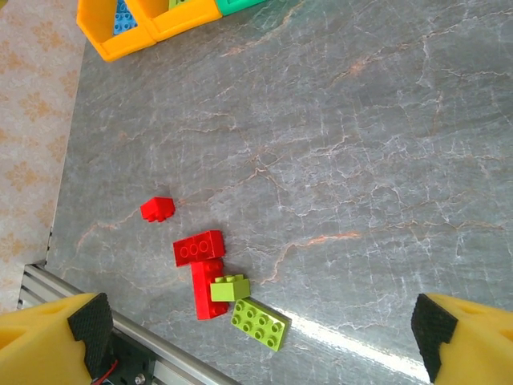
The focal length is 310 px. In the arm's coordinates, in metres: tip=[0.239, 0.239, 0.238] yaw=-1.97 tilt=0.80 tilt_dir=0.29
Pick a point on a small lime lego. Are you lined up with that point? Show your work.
Small lime lego: pixel (230, 287)
Where the gripper would land if lowered straight down: (397, 257)
Error right in the image ≈ -0.162 m
Error up in the image ≈ -0.036 m
Image right, in the arm's axes = (cos(yaw), sin(yaw)) = (cos(-1.97), sin(-1.97)) = (-0.389, -0.921)
Image up, in the arm's axes = (-sin(yaw), cos(yaw)) = (0.921, -0.389)
Move = error right · image right + error up · image up = -0.162 · (-0.389, -0.921) + (-0.036) · (0.921, -0.389) = (0.030, 0.163) m
Goal = tip + move = (0.239, 0.239) + (0.030, 0.163) = (0.269, 0.402) m
Distance to move = √(0.030² + 0.163²) = 0.166 m
Lined up (within 0.02 m)? 0.166 ≥ 0.02, so no
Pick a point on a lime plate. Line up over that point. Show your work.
Lime plate: pixel (260, 323)
Where the gripper would land if lowered straight down: (397, 257)
Error right in the image ≈ -0.136 m
Error up in the image ≈ -0.073 m
Image right, in the arm's axes = (cos(yaw), sin(yaw)) = (cos(-1.97), sin(-1.97)) = (-0.389, -0.921)
Image up, in the arm's axes = (-sin(yaw), cos(yaw)) = (0.921, -0.389)
Move = error right · image right + error up · image up = -0.136 · (-0.389, -0.921) + (-0.073) · (0.921, -0.389) = (-0.014, 0.154) m
Goal = tip + move = (0.239, 0.239) + (-0.014, 0.154) = (0.225, 0.393) m
Distance to move = √((-0.014)² + 0.154²) = 0.155 m
Already lined up (within 0.02 m)? 0.155 ≥ 0.02, so no
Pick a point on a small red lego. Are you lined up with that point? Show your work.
Small red lego: pixel (158, 208)
Where the gripper would land if lowered straight down: (397, 257)
Error right in the image ≈ -0.280 m
Error up in the image ≈ 0.053 m
Image right, in the arm's axes = (cos(yaw), sin(yaw)) = (cos(-1.97), sin(-1.97)) = (-0.389, -0.921)
Image up, in the arm's axes = (-sin(yaw), cos(yaw)) = (0.921, -0.389)
Move = error right · image right + error up · image up = -0.280 · (-0.389, -0.921) + 0.053 · (0.921, -0.389) = (0.158, 0.237) m
Goal = tip + move = (0.239, 0.239) + (0.158, 0.237) = (0.397, 0.476) m
Distance to move = √(0.158² + 0.237²) = 0.285 m
Lined up (within 0.02 m)? 0.285 ≥ 0.02, so no
